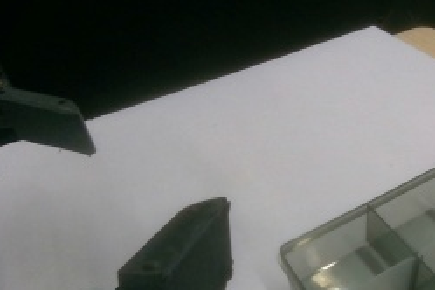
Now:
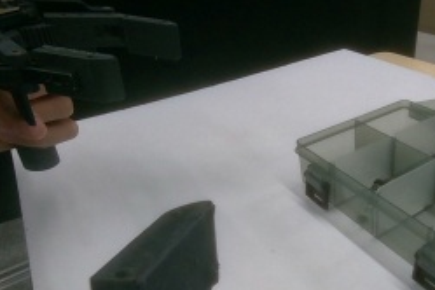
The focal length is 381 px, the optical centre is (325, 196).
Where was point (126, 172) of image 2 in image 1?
[73, 237]
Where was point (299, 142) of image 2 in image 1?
[282, 250]
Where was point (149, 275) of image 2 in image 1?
on the gripper
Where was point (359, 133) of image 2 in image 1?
[371, 222]
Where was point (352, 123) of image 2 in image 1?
[363, 208]
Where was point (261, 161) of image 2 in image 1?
[241, 235]
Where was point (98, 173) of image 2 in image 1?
[39, 237]
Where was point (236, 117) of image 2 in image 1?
[222, 145]
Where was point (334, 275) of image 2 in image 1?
out of view
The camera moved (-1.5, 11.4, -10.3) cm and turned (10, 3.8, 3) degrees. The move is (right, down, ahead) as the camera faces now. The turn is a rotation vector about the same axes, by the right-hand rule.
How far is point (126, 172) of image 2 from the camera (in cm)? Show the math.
Same point in image 1: (73, 237)
Lens distortion: small
Without the rotation = (73, 237) rotated by (-10, -3.8, -3) degrees = (28, 325)
Shift in y = 325 − 172 = 153 px
Pixels from centre = 325 − 196 = 129 px
Depth = (focal length × move down − pixels from centre × move ahead) / shift = (381 × 11.4 − 129 × (-10.3)) / 153 = (4343.4 − (-1328.7)) / 153 = 5672.1 / 153 = 37.1 cm
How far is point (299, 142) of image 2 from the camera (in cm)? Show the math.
Same point in image 1: (282, 250)
Lens distortion: small
Without the rotation = (282, 250) rotated by (-10, -3.8, -3) degrees = (259, 324)
Shift in y = 324 − 142 = 182 px
Pixels from centre = 324 − 196 = 128 px
Depth = (focal length × move down − pixels from centre × move ahead) / shift = (381 × 11.4 − 128 × (-10.3)) / 182 = (4343.4 − (-1318.4)) / 182 = 5661.8 / 182 = 31.1 cm
